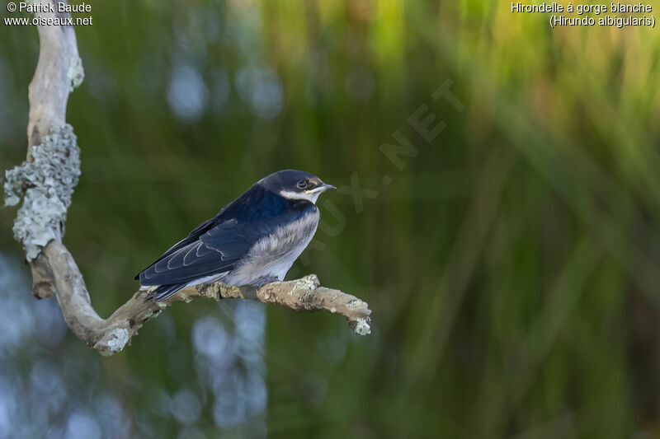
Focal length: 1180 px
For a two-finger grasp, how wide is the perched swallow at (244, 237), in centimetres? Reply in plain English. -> Edge to edge, the perched swallow at (244, 237) spans 5.2 centimetres.
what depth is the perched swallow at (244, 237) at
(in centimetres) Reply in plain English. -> The estimated depth of the perched swallow at (244, 237) from the camera is 69.2 centimetres.
